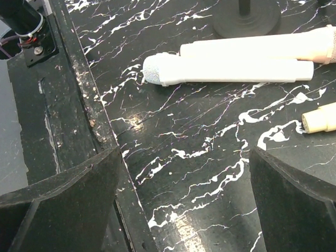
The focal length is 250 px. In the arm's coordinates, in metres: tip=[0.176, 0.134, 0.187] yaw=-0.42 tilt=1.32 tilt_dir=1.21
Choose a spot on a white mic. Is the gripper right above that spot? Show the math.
White mic: at (230, 71)
Going straight down, the gripper lands at: (216, 195)
Error right in the image ≈ 0.029 m
Error up in the image ≈ 0.160 m
Image right, in the arm's axes = (cos(yaw), sin(yaw)) = (cos(-0.42), sin(-0.42)) = (0.913, -0.408)
Image up, in the arm's axes = (-sin(yaw), cos(yaw)) = (0.408, 0.913)
Move = error right × image right + error up × image up = 0.029 × (0.913, -0.408) + 0.160 × (0.408, 0.913) = (0.092, 0.134) m
New position = tip + move = (0.176, 0.134) + (0.092, 0.134) = (0.268, 0.268) m
Length of the move = √(0.092² + 0.134²) = 0.163 m
Lined up (within 0.02 m)? 0.163 ≥ 0.02, so no
